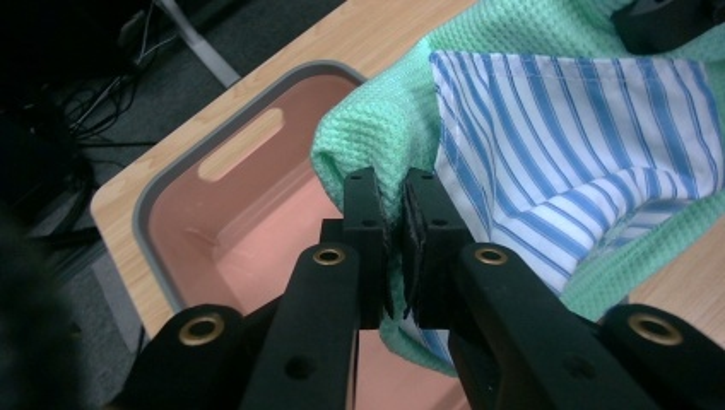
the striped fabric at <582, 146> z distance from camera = 12.5 centimetres.
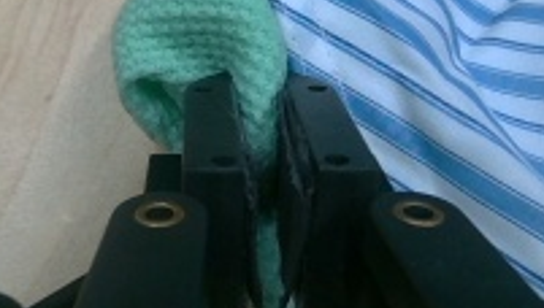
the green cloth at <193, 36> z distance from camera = 9.3 centimetres.
